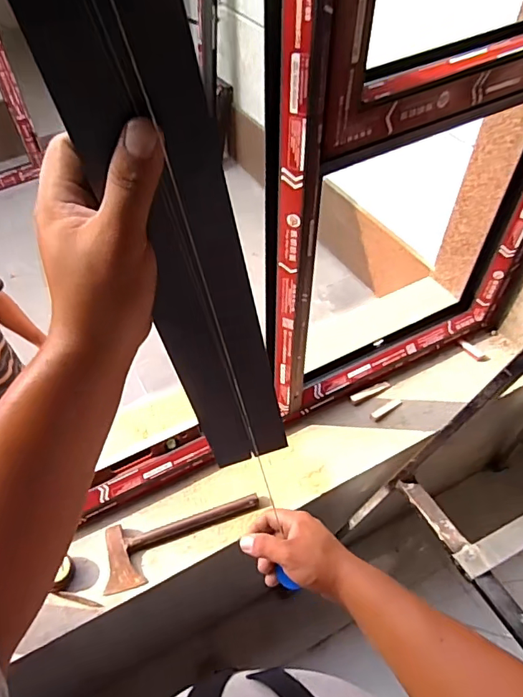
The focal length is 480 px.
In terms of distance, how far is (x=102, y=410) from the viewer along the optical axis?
0.324 meters

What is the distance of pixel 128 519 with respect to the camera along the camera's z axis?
105.6 cm

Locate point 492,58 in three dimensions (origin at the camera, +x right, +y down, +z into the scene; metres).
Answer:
(0.329, -0.413, 0.753)

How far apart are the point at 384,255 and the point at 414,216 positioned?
0.276m

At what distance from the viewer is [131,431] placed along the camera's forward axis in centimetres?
120.7

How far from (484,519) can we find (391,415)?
0.755 meters

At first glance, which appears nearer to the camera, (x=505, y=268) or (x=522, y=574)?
(x=505, y=268)

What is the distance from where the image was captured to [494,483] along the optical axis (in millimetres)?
1721

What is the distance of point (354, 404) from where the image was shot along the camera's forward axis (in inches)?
49.63

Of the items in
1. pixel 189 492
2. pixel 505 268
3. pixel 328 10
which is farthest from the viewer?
pixel 505 268

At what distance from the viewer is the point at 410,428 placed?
1.219m

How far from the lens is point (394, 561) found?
161.6 centimetres

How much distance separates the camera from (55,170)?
0.294m

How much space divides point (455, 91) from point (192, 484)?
0.897 m

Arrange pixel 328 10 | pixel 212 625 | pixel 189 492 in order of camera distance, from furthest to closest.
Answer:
1. pixel 212 625
2. pixel 189 492
3. pixel 328 10

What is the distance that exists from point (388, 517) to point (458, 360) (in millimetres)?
638

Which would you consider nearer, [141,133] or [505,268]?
[141,133]

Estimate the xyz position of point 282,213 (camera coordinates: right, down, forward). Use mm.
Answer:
(30, -211, 787)

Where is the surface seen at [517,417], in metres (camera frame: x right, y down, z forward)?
(0.762, 0.213, 1.485)

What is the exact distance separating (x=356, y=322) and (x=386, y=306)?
109 millimetres

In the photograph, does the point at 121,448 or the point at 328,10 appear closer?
the point at 328,10

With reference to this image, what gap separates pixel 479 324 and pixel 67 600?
1246 millimetres

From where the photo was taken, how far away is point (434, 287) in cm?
156.5
